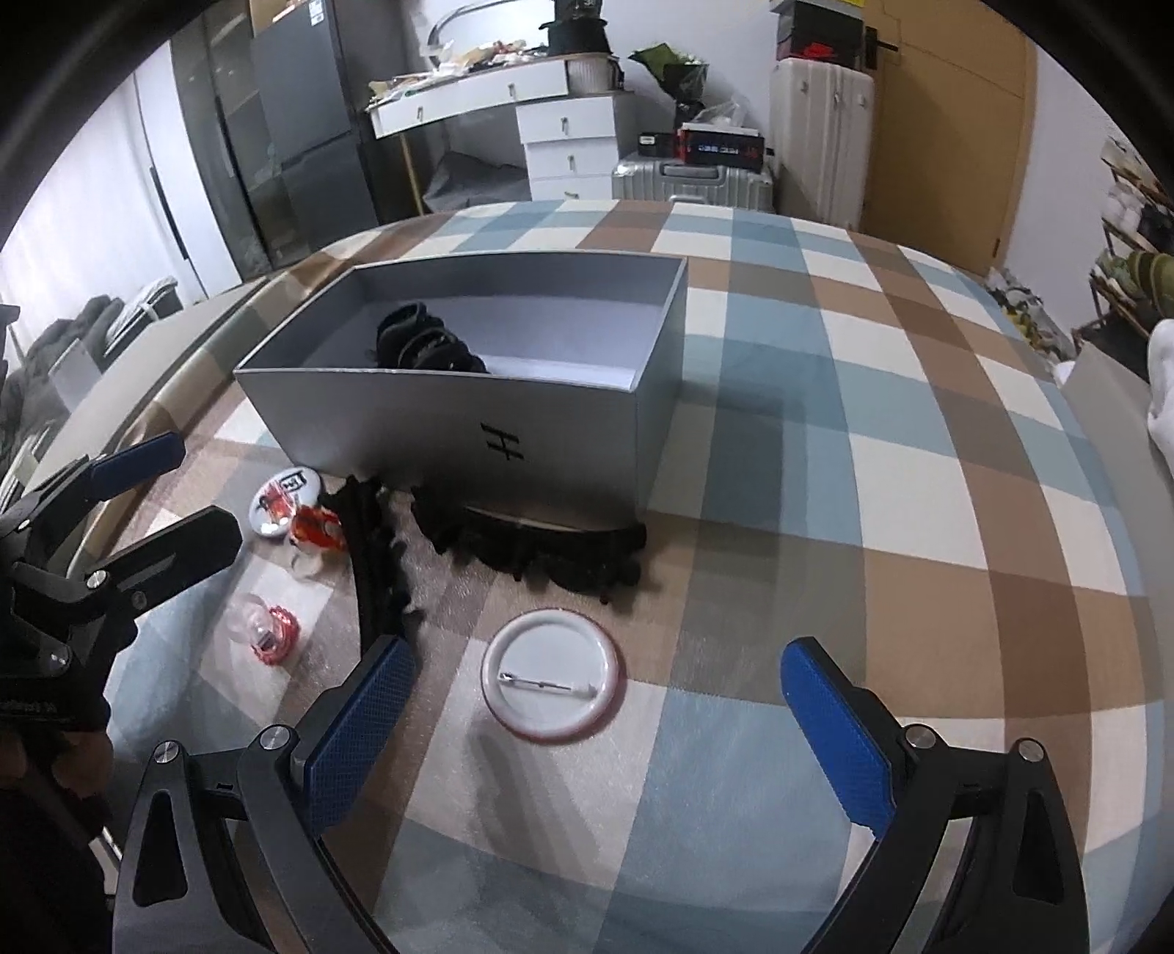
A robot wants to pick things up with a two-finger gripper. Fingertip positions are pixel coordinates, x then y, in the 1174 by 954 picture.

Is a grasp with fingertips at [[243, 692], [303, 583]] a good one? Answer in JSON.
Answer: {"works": true}

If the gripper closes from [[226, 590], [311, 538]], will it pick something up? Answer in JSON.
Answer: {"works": false, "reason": "misses"}

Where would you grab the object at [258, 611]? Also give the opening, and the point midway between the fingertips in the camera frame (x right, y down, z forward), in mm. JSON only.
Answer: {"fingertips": [[261, 685], [285, 591]], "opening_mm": 40, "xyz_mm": [-127, 49, 136]}

